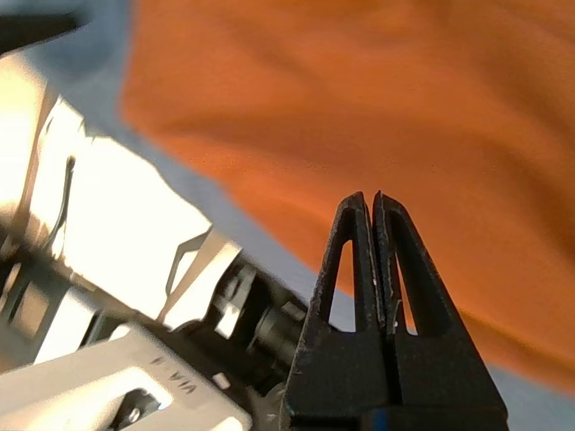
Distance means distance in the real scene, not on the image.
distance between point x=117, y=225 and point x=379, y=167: 46.2 inches.
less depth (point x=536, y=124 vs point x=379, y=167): Point x=536, y=124.
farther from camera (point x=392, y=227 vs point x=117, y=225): Point x=117, y=225.
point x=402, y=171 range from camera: 9.1 inches.
